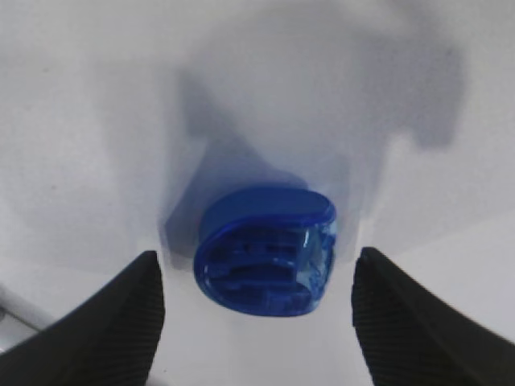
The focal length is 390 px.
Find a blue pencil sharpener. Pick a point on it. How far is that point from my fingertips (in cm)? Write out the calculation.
Where the fingertips would meet: pixel (255, 260), depth ~ 12.1 cm
Blue pencil sharpener: pixel (265, 256), depth ~ 10.8 cm
Ahead = object depth - fingertip depth = 10.8 - 12.1 = -1.3 cm
Right of the fingertips ~ 0.3 cm
Down from the fingertips ~ -0.4 cm
Total distance = sqrt(ahead**2 + right**2 + down**2) = sqrt((-1.3)**2 + 0.3**2 + (-0.4)**2) = 1.4 cm
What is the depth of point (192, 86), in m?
0.101
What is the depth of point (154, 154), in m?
0.110
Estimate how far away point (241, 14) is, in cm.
9.3
